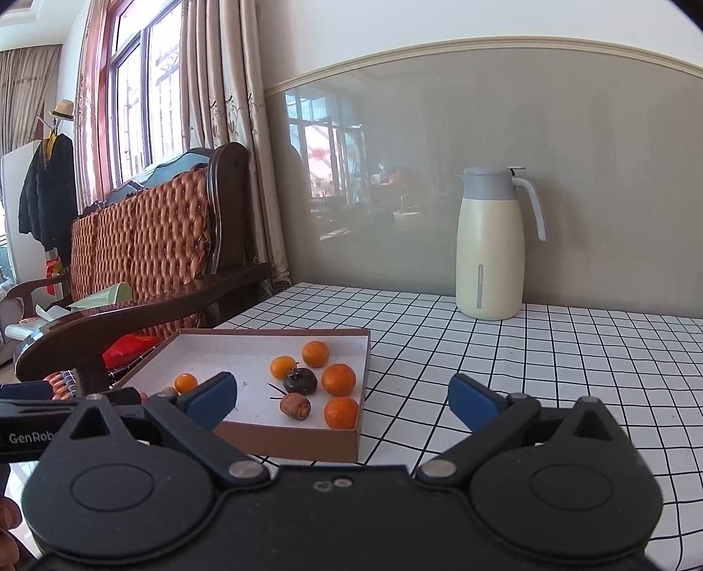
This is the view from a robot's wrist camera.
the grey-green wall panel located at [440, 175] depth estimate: 64 centimeters
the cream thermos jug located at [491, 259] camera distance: 52 centimeters
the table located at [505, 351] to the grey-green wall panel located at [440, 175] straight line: 39 centimeters
